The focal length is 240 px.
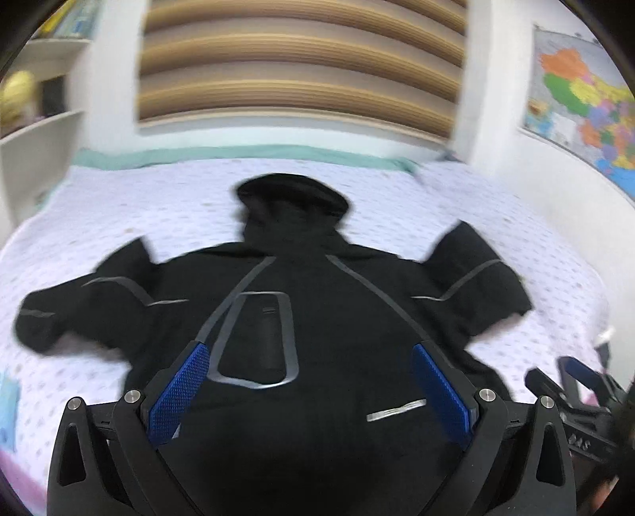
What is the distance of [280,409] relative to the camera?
0.799ft

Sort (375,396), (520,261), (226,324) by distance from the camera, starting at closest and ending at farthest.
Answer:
(375,396)
(226,324)
(520,261)

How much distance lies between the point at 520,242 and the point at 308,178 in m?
0.631

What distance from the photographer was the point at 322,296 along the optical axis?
396 millimetres

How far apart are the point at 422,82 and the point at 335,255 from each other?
847 mm

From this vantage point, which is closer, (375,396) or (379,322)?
(375,396)

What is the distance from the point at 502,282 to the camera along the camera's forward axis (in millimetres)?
312

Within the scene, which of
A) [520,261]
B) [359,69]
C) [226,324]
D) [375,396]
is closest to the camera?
[375,396]

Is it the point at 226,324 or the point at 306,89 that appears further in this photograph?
the point at 306,89

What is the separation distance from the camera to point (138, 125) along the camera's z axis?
2.156ft

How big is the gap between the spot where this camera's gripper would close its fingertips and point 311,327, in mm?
223

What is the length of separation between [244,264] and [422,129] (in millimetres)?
916

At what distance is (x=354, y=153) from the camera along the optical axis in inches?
35.95

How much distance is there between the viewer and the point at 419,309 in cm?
39.3

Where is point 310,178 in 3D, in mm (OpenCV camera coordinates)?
(-6, -218, 549)

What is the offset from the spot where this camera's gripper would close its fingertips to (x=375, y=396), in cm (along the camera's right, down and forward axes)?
(7.7, 11.8, 13.6)

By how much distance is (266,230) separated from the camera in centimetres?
48.9

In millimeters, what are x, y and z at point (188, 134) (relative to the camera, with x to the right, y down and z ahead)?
(-478, -529, 752)

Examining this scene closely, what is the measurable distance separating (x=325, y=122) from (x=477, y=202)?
624mm

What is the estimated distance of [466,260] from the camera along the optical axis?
0.368m

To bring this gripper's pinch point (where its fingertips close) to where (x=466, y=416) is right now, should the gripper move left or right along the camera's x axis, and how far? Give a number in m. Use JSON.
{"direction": "right", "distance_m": 0.051}

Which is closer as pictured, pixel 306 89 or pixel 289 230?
pixel 289 230

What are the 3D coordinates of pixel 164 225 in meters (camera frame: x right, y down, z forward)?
(-0.356, -0.112, 0.506)

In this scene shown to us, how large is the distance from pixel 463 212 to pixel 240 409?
0.817 m

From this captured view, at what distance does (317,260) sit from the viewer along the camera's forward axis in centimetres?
45.8

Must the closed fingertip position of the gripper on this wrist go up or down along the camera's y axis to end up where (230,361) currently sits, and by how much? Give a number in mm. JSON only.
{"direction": "down", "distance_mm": 80}

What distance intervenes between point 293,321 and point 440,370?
28.4 cm
